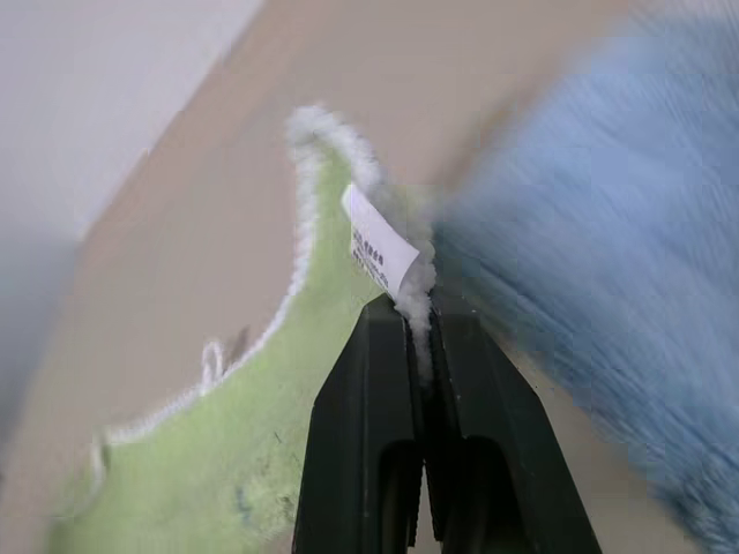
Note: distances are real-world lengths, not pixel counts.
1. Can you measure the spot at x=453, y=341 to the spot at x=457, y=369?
around 0.6 cm
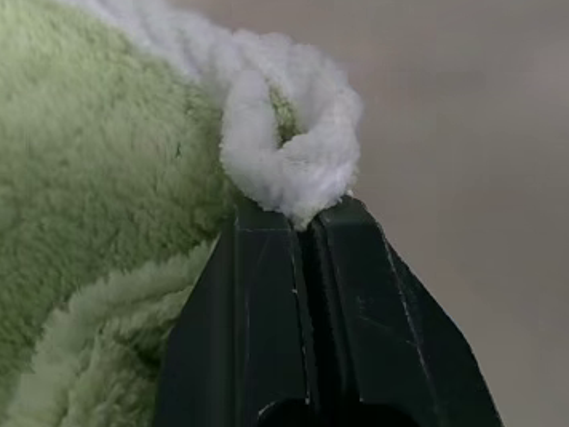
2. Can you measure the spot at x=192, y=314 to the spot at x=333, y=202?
around 2.6 cm
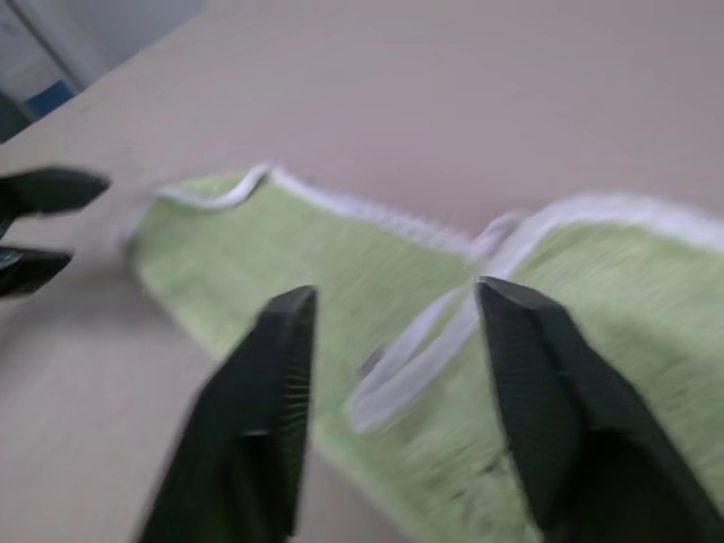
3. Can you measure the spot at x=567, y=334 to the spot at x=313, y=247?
around 19.4 cm
